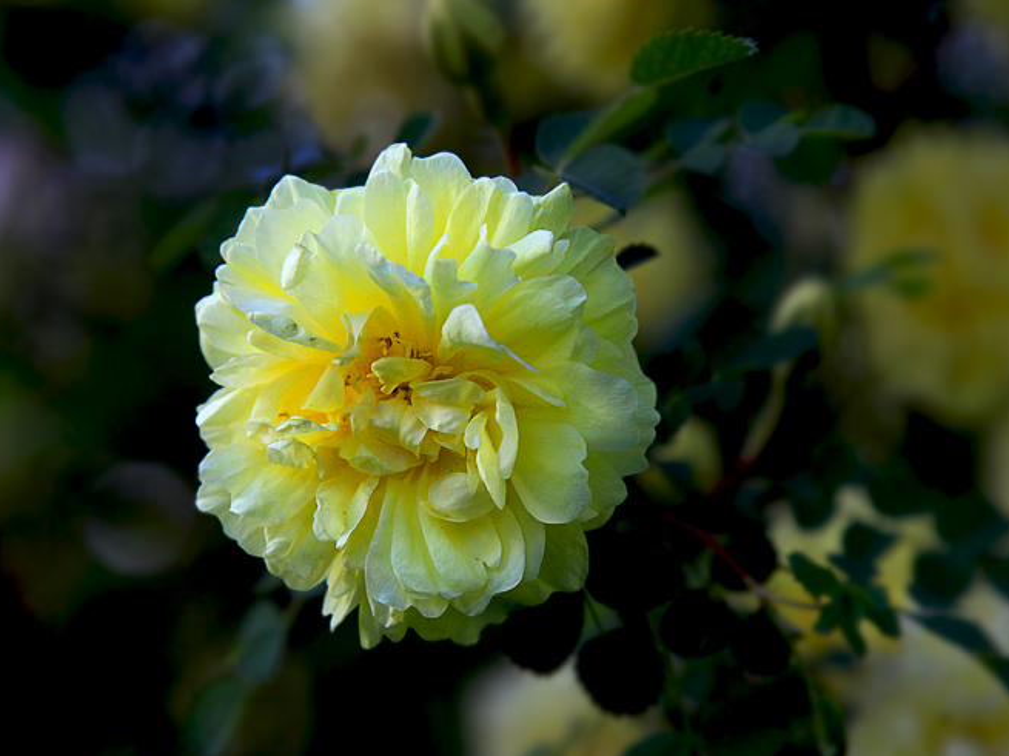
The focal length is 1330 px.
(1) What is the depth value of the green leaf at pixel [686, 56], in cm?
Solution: 13.5
